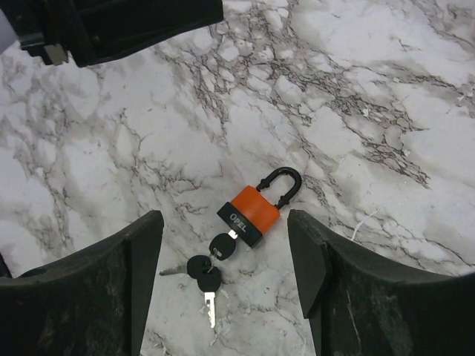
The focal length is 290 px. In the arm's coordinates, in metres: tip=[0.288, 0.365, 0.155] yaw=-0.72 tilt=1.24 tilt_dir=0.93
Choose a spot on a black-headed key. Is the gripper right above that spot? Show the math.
Black-headed key: at (198, 265)
Spot straight below the gripper: (259, 246)
Error right in the image ≈ -0.060 m
Error up in the image ≈ -0.015 m
Image right, in the arm's axes = (cos(yaw), sin(yaw)) = (cos(-0.72), sin(-0.72)) = (0.752, -0.659)
Image up, in the arm's axes = (-sin(yaw), cos(yaw)) = (0.659, 0.752)
Move = error right × image right + error up × image up = -0.060 × (0.752, -0.659) + (-0.015) × (0.659, 0.752) = (-0.055, 0.028) m
Target = tip + move = (0.288, 0.365) + (-0.055, 0.028) = (0.233, 0.393) m
Distance to move = √((-0.055)² + 0.028²) = 0.062 m
Lined up (within 0.02 m)? 0.062 ≥ 0.02, so no
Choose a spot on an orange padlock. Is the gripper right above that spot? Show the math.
Orange padlock: at (249, 214)
Spot straight below the gripper: (259, 246)
Error right in the image ≈ -0.007 m
Error up in the image ≈ 0.027 m
Image right, in the arm's axes = (cos(yaw), sin(yaw)) = (cos(-0.72), sin(-0.72)) = (0.752, -0.659)
Image up, in the arm's axes = (-sin(yaw), cos(yaw)) = (0.659, 0.752)
Move = error right × image right + error up × image up = -0.007 × (0.752, -0.659) + 0.027 × (0.659, 0.752) = (0.013, 0.025) m
Target = tip + move = (0.288, 0.365) + (0.013, 0.025) = (0.301, 0.390) m
Distance to move = √(0.013² + 0.025²) = 0.028 m
Lined up (within 0.02 m)? 0.028 ≥ 0.02, so no
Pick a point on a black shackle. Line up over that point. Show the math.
Black shackle: at (284, 170)
Spot straight below the gripper: (259, 246)
Error right in the image ≈ 0.026 m
Error up in the image ≈ 0.072 m
Image right, in the arm's axes = (cos(yaw), sin(yaw)) = (cos(-0.72), sin(-0.72)) = (0.752, -0.659)
Image up, in the arm's axes = (-sin(yaw), cos(yaw)) = (0.659, 0.752)
Move = error right × image right + error up × image up = 0.026 × (0.752, -0.659) + 0.072 × (0.659, 0.752) = (0.067, 0.037) m
Target = tip + move = (0.288, 0.365) + (0.067, 0.037) = (0.355, 0.402) m
Distance to move = √(0.067² + 0.037²) = 0.077 m
Already lined up (within 0.02 m)? 0.077 ≥ 0.02, so no
